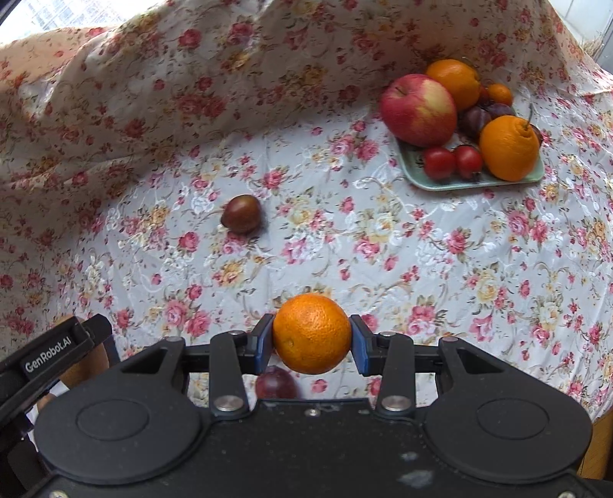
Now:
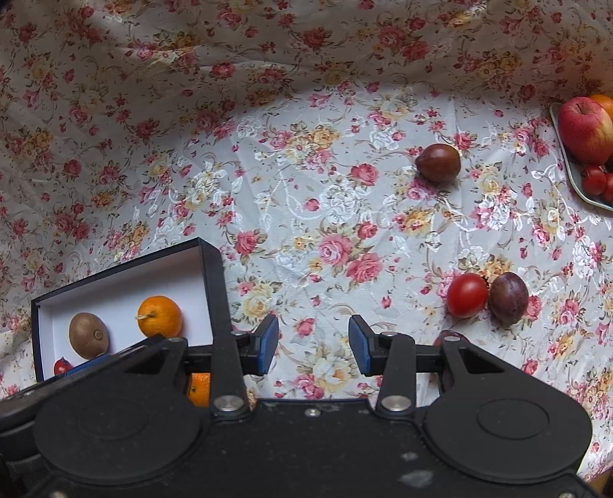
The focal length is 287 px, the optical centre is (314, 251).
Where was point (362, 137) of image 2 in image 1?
[186, 207]
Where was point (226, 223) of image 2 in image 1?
[109, 306]
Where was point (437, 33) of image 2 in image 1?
[226, 83]
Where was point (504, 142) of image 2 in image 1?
[320, 162]
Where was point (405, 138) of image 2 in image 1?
[219, 196]
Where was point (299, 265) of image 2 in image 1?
[156, 330]
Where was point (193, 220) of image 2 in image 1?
[91, 306]
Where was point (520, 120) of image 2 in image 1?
[342, 128]
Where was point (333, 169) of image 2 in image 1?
[167, 243]
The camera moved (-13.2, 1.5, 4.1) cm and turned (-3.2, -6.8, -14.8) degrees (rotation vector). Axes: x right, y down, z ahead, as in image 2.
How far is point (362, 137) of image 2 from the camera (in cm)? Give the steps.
Same point in image 1: (186, 207)
Lens distortion: too large to triangulate
Depth: about 25.6 cm
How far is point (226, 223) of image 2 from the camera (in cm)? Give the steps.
Same point in image 1: (109, 306)
Lens distortion: too large to triangulate
Depth: about 25.6 cm
